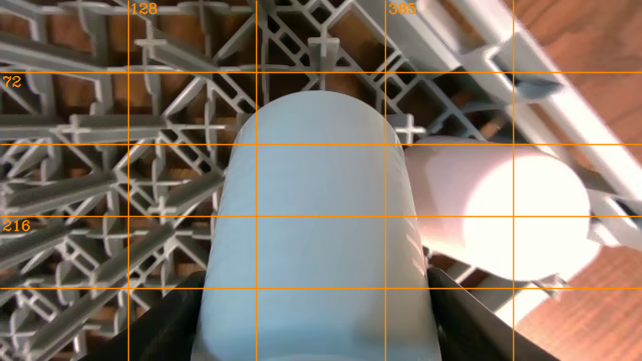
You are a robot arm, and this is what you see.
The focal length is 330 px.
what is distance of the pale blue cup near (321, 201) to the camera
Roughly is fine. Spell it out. eight centimetres
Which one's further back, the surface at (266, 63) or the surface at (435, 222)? the surface at (266, 63)
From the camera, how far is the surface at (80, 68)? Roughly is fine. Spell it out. nineteen centimetres
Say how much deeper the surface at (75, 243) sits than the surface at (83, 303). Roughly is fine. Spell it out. three centimetres
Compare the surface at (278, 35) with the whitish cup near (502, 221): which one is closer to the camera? the whitish cup near (502, 221)
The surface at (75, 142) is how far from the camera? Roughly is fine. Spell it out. fourteen centimetres
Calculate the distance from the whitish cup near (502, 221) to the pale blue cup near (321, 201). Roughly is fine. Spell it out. ten centimetres
